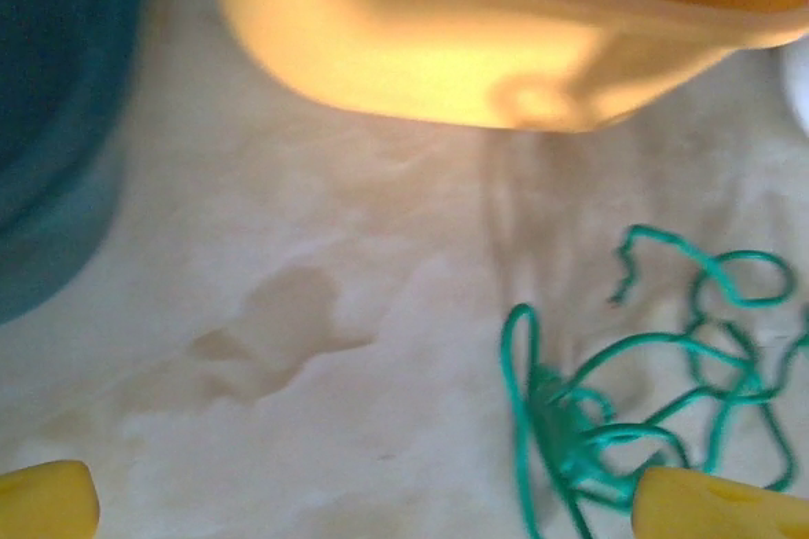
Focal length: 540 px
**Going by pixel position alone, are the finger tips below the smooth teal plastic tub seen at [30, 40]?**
Yes.

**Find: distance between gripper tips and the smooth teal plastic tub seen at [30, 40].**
0.135 m.

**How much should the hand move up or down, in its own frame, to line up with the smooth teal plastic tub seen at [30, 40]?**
Up by 0.071 m.

